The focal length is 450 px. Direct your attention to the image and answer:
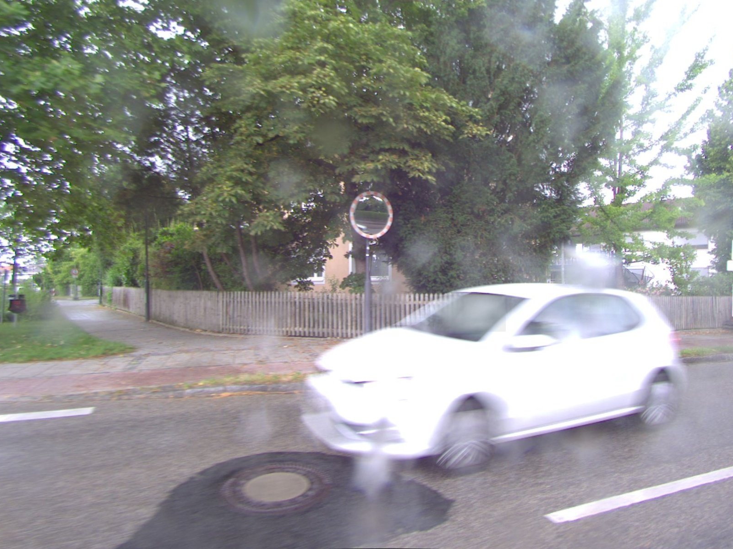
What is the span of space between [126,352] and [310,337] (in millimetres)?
3430

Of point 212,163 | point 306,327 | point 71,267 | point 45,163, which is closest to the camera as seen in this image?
point 212,163

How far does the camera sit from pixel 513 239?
10.5 m

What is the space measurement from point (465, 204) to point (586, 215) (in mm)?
4128

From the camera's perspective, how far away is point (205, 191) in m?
8.09

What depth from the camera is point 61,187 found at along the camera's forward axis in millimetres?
13637

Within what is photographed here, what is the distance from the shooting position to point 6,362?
734cm

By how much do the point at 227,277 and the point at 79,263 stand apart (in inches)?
1884

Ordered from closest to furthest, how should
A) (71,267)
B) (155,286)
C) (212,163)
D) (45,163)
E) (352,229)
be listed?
(212,163)
(352,229)
(45,163)
(155,286)
(71,267)

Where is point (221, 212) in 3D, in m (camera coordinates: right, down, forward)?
(-2.63, -1.08, 8.36)

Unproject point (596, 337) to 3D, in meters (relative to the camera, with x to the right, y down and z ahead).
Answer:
(2.02, 0.54, 3.86)

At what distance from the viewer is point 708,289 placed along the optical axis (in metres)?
15.6

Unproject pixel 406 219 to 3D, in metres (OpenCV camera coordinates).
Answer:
(0.92, -1.19, 10.11)

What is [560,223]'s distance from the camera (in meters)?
9.95

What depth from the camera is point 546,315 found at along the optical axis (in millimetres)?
3921

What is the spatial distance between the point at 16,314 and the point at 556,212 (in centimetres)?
1732

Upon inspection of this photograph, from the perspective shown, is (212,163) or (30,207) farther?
(30,207)

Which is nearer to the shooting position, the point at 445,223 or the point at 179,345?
the point at 179,345

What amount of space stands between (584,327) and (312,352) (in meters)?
4.88

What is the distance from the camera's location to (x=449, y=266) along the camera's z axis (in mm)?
10281

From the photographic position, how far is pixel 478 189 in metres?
9.81

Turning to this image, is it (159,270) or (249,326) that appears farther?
(159,270)

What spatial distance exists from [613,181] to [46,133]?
46.0 feet
